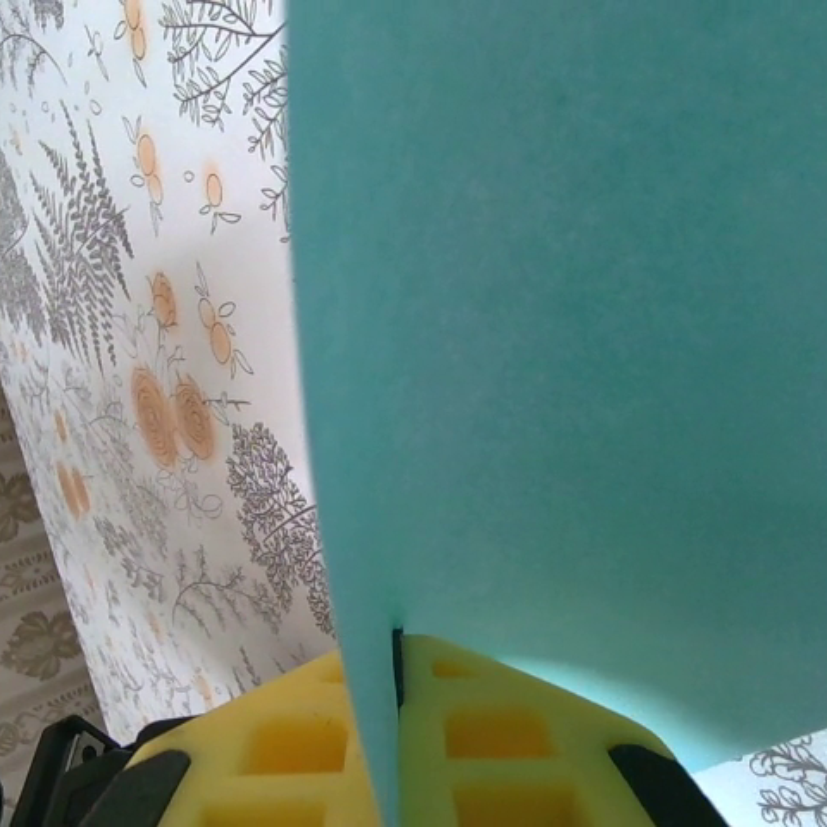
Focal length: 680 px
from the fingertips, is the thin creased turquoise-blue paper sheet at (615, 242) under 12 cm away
Yep
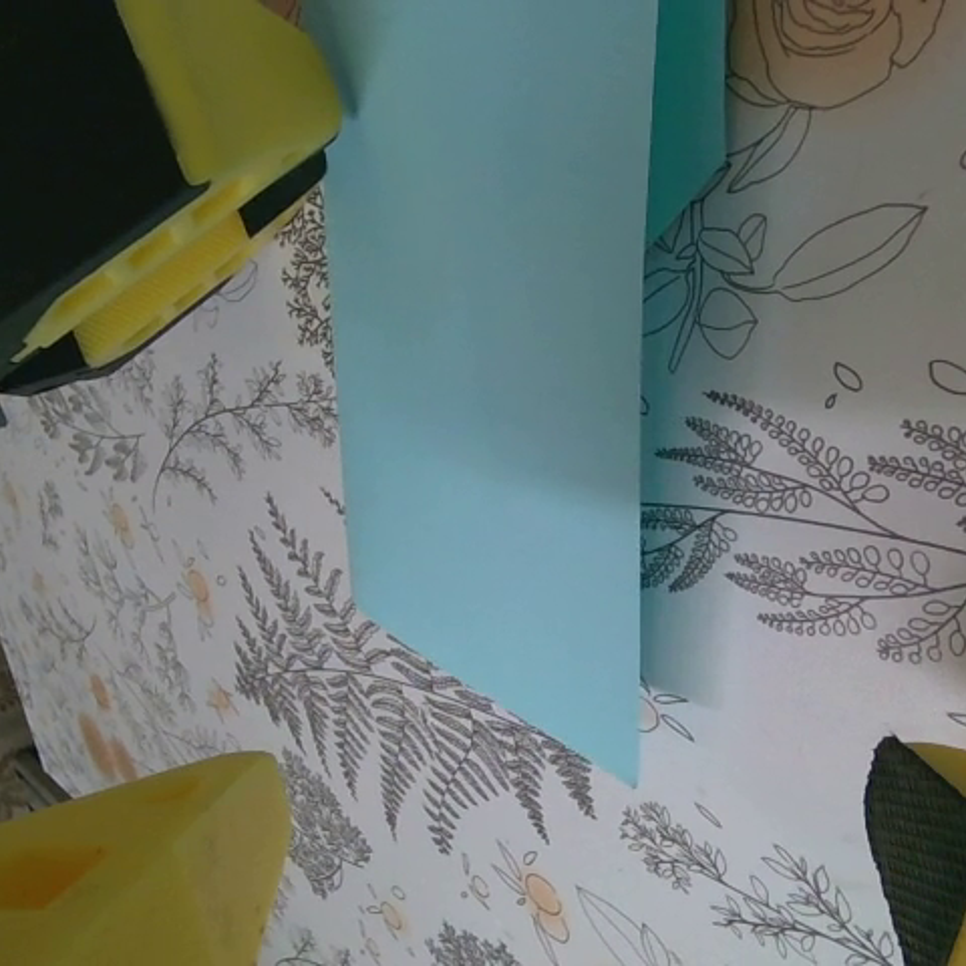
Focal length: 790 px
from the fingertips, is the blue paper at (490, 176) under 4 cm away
Nope
